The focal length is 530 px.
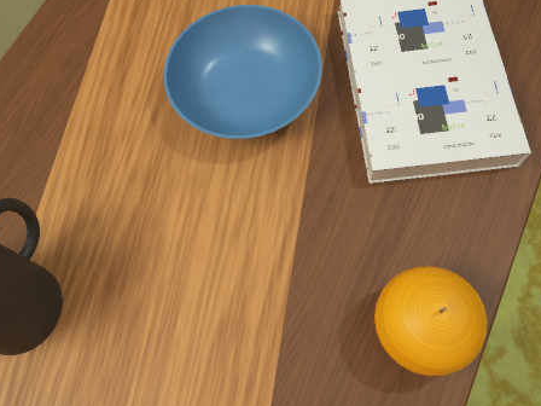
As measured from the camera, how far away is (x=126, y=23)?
0.551 meters

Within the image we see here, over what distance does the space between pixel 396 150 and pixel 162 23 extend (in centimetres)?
27.8

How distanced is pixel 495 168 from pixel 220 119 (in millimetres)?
249

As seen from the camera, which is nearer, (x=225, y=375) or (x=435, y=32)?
(x=225, y=375)

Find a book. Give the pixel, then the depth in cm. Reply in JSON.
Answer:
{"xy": [429, 81], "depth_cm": 47.2}

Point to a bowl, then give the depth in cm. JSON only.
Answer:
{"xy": [243, 71], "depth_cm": 51.5}

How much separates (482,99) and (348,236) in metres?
0.166

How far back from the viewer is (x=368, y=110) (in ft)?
1.527

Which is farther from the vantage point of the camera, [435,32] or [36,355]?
[435,32]

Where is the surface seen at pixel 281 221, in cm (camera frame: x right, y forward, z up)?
(1.0, 46.2, -1.6)

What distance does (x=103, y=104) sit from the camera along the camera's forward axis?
51.6 cm

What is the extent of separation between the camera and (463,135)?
451 mm

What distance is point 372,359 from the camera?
41.7cm

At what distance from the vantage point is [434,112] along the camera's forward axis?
461mm

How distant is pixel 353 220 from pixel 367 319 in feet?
0.276

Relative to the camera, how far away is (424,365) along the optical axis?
36.3 centimetres

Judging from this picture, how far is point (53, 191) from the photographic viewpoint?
485mm

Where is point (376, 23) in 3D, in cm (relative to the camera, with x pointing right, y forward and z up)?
(9.9, 49.8, 16.8)
